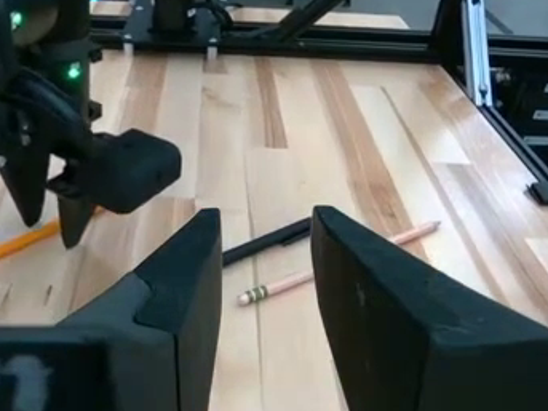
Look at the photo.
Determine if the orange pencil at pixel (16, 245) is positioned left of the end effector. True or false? true
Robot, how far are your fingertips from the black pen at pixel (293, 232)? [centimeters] approx. 29.7cm
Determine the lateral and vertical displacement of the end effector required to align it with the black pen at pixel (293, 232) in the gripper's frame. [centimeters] right 4.2cm; down 14.7cm
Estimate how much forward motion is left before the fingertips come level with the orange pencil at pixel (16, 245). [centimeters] approx. 22.9cm
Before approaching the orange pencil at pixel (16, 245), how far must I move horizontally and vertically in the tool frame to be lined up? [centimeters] left 16.1cm; down 14.3cm
